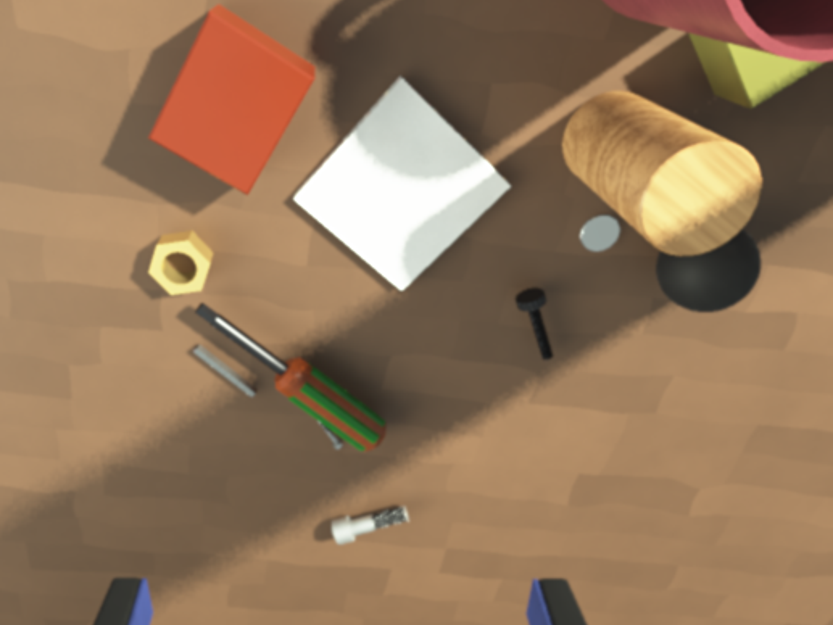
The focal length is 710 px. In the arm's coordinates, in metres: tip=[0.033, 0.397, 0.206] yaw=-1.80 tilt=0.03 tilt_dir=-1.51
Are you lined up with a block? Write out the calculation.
Block: pixel (232, 100)
Where the gripper would land: (323, 203)
Gap right in the image: about -0.036 m
Gap up in the image: about 0.051 m
Image right, in the arm's axes = (cos(yaw), sin(yaw)) = (cos(-1.80), sin(-1.80)) = (-0.227, -0.974)
Image up, in the arm's axes = (-sin(yaw), cos(yaw)) = (0.974, -0.227)
Move = gap right * image right + gap up * image up = -0.036 * (-0.227, -0.974) + 0.051 * (0.974, -0.227) = (0.058, 0.023) m
Goal = tip + move = (0.033, 0.397) + (0.058, 0.023) = (0.091, 0.420) m
Length of the move = sqrt(0.058^2 + 0.023^2) = 0.062 m
Lined up (within 0.02 m)? 0.062 >= 0.02, so no
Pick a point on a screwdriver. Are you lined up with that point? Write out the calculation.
Screwdriver: pixel (310, 389)
Where the gripper would land: (323, 203)
Gap right in the image: about -0.008 m
Gap up in the image: about -0.092 m
Image right, in the arm's axes = (cos(yaw), sin(yaw)) = (cos(-1.80), sin(-1.80)) = (-0.227, -0.974)
Image up, in the arm's axes = (-sin(yaw), cos(yaw)) = (0.974, -0.227)
Move = gap right * image right + gap up * image up = -0.008 * (-0.227, -0.974) + (-0.092) * (0.974, -0.227) = (-0.088, 0.029) m
Goal = tip + move = (0.033, 0.397) + (-0.088, 0.029) = (-0.055, 0.426) m
Length of the move = sqrt((-0.088)^2 + 0.029^2) = 0.093 m
Lined up (within 0.02 m)? 0.093 >= 0.02, so no
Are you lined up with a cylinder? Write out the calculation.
Cylinder: pixel (663, 173)
Where the gripper would land: (323, 203)
Gap right in the image: about 0.113 m
Gap up in the image: about 0.037 m
Image right, in the arm's axes = (cos(yaw), sin(yaw)) = (cos(-1.80), sin(-1.80)) = (-0.227, -0.974)
Image up, in the arm's axes = (-sin(yaw), cos(yaw)) = (0.974, -0.227)
Move = gap right * image right + gap up * image up = 0.113 * (-0.227, -0.974) + 0.037 * (0.974, -0.227) = (0.010, -0.118) m
Goal = tip + move = (0.033, 0.397) + (0.010, -0.118) = (0.043, 0.279) m
Length of the move = sqrt(0.010^2 + (-0.118)^2) = 0.118 m
Lined up (within 0.02 m)? 0.118 >= 0.02, so no
